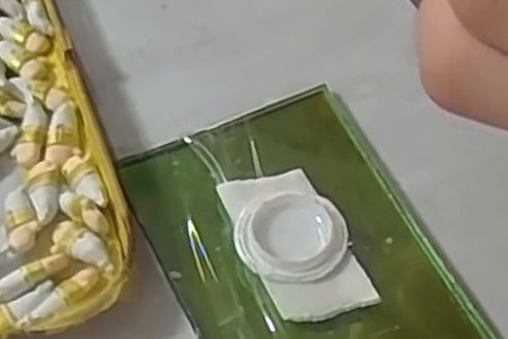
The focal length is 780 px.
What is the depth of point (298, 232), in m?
0.200
